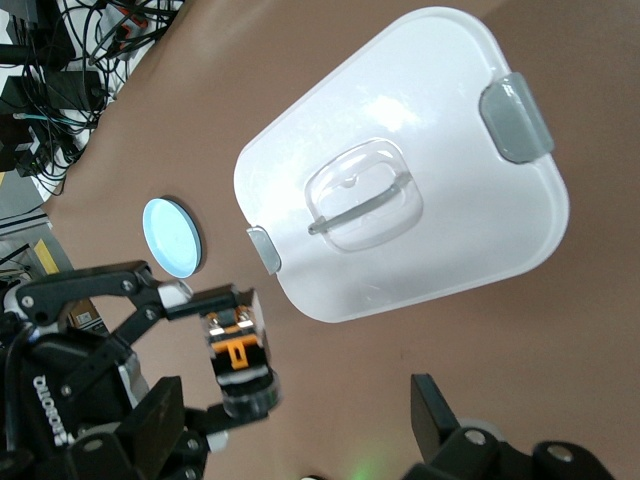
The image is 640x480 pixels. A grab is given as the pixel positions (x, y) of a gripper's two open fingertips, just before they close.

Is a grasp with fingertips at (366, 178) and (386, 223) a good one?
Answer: Yes

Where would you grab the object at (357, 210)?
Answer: [[356, 192], [372, 222]]

